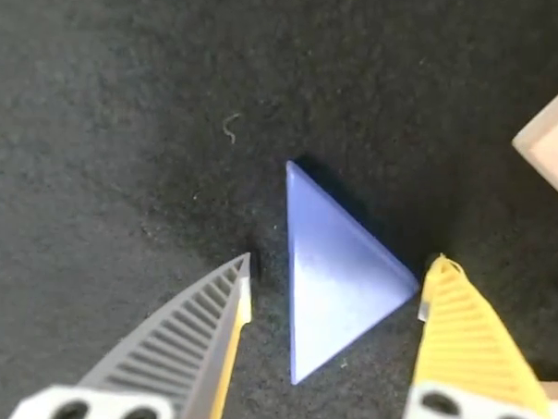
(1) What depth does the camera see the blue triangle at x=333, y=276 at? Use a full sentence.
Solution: Measured from the camera, the blue triangle at x=333, y=276 is 10.6 centimetres away.
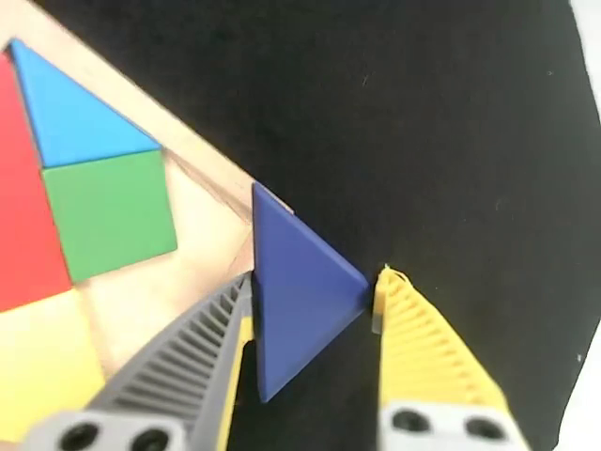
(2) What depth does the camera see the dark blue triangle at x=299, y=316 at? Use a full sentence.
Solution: Measured from the camera, the dark blue triangle at x=299, y=316 is 13.0 centimetres away.
